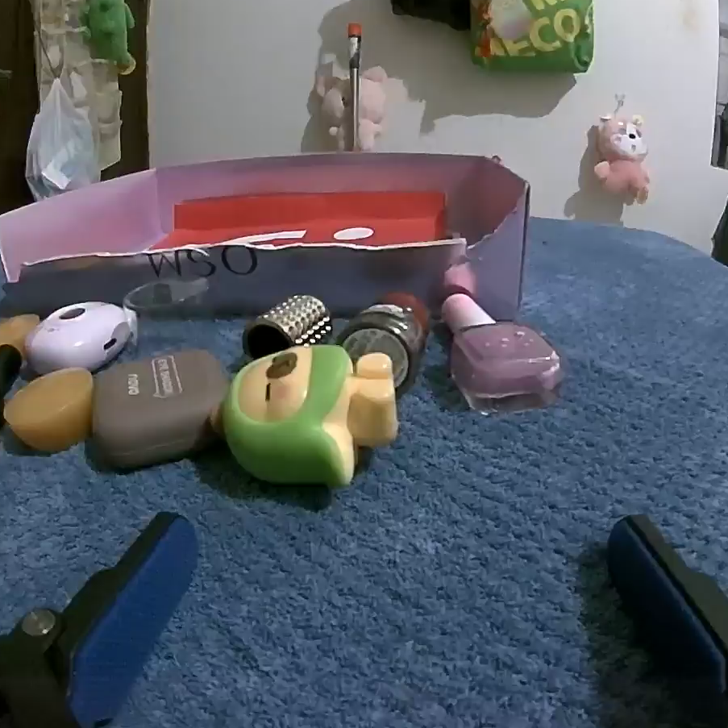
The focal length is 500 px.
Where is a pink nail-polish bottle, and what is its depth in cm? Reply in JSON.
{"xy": [505, 366], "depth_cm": 16.3}
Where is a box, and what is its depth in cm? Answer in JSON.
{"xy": [107, 239], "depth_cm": 34.7}
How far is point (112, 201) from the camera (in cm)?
34.7
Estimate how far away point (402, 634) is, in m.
0.093
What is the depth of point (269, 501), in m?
0.128
